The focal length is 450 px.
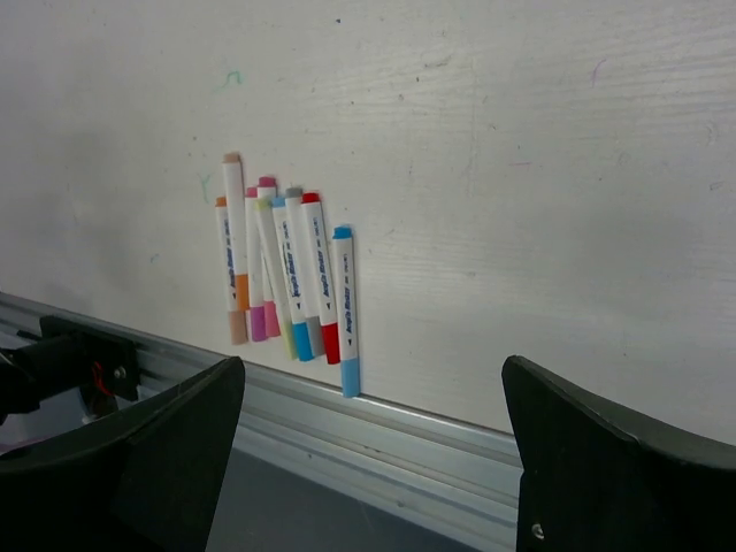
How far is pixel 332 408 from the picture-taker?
34.9 cm

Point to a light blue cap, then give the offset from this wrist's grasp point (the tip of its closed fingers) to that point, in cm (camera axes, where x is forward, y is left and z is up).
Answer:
(351, 375), offset (17.4, 1.7, -4.8)

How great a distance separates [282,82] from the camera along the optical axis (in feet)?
0.986

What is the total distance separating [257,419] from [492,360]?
0.231 metres

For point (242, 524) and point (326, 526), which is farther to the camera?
point (242, 524)

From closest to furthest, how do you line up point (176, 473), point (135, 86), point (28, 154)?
point (176, 473) < point (135, 86) < point (28, 154)

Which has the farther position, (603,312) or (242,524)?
(242,524)

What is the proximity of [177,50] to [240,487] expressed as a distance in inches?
15.55

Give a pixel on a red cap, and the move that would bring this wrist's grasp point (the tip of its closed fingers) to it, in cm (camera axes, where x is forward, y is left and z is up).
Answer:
(330, 340), offset (17.6, 3.2, -2.4)

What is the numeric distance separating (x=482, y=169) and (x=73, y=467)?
8.89 inches

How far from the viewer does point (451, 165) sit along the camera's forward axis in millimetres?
254

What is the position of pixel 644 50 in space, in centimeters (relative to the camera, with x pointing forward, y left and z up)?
(19.5, -11.7, 10.2)

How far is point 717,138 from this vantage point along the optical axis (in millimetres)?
190

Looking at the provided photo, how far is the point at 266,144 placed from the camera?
1.052ft

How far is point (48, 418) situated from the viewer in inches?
26.48

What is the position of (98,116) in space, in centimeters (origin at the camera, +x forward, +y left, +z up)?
(42.0, 26.2, 15.6)

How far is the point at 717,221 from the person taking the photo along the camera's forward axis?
0.197 metres

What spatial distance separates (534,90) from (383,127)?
0.289 ft

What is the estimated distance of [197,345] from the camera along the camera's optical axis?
0.425 meters
